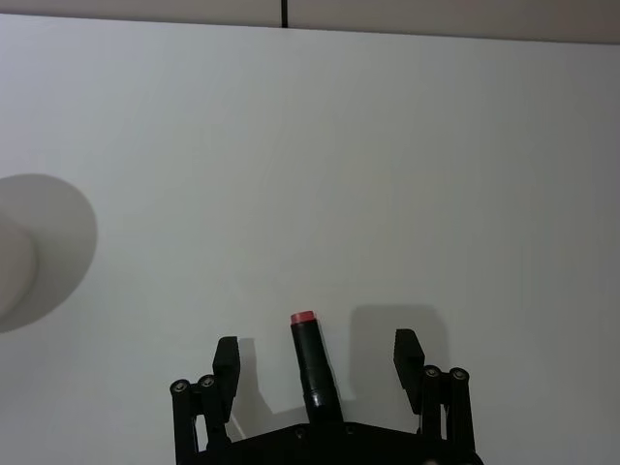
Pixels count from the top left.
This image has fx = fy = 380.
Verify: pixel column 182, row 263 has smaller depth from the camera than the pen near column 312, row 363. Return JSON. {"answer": false}
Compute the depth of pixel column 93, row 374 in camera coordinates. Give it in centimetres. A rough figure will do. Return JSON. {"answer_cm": 19}
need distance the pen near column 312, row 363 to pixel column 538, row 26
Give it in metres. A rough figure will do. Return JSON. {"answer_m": 0.28}
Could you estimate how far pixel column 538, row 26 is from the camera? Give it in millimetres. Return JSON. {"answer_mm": 274}
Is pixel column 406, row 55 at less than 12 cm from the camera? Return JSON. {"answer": false}
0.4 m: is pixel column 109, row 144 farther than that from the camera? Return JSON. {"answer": false}
